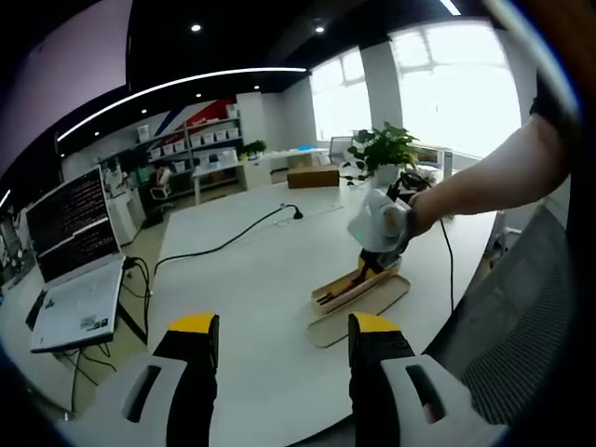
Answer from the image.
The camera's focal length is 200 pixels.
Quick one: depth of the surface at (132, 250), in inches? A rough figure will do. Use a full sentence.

In this image, the depth of the surface at (132, 250) is roughly 97 in.

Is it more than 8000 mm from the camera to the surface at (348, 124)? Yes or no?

no

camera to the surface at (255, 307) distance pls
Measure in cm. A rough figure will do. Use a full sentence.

The z-distance from the camera to the surface at (255, 307) is 37 cm.

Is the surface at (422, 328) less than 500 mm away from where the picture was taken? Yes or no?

yes

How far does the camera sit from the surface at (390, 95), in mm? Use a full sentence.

The camera sees the surface at (390, 95) at a depth of 2199 mm.

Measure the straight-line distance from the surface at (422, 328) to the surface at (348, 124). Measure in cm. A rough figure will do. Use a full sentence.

The straight-line distance between the surface at (422, 328) and the surface at (348, 124) is 393 cm.

